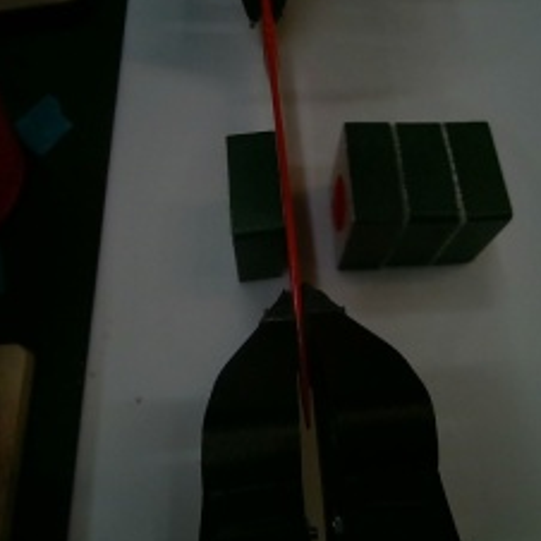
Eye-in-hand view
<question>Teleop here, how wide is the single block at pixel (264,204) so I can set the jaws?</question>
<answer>About 1.9 centimeters across.</answer>
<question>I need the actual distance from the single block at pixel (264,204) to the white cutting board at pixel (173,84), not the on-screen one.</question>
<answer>It comes to 10.7 centimeters.</answer>
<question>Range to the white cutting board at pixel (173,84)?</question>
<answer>Estimated at 21.4 centimeters.</answer>
